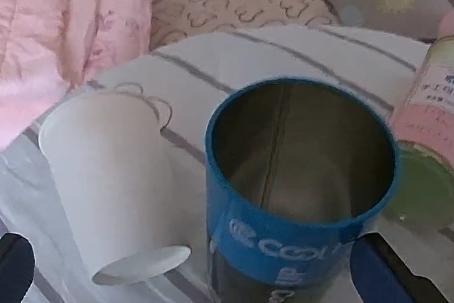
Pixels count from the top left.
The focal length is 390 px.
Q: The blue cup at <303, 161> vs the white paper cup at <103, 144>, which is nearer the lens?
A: the blue cup
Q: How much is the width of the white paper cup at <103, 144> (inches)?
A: 2.3 inches
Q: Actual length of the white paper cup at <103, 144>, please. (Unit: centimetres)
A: 10.4 centimetres
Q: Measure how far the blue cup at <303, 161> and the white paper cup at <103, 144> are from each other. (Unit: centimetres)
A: 9.5 centimetres
